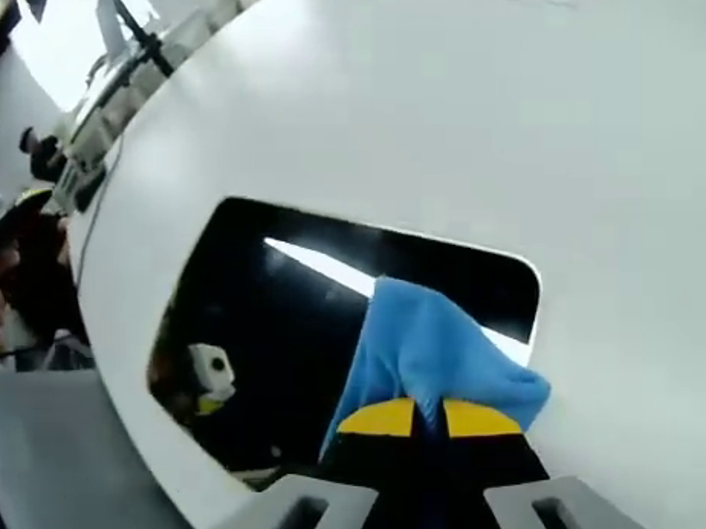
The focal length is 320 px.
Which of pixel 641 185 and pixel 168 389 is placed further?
pixel 168 389

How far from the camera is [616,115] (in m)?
0.146

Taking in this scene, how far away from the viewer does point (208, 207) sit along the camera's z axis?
0.812 feet

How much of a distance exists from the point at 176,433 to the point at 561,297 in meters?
0.246

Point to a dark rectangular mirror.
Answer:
(268,324)

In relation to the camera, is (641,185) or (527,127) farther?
(527,127)

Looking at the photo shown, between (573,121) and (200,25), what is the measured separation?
486.3cm

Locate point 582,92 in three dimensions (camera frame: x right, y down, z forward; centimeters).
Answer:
(15.9, -12.5, 16.3)

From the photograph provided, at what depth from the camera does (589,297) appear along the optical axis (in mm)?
118

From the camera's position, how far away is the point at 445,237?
158 millimetres

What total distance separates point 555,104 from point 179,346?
305mm

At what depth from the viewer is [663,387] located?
0.283ft

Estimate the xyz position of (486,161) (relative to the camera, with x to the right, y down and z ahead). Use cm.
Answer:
(7.6, -6.0, 16.8)

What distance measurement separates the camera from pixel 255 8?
0.581 metres

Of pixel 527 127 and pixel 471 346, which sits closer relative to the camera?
pixel 471 346

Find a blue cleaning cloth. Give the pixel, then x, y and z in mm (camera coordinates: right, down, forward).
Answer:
[428,352], at (27, 33, 113)

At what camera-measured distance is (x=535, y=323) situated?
0.122 metres

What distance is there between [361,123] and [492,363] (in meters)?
0.184

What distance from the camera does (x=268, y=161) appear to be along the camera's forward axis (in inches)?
9.47
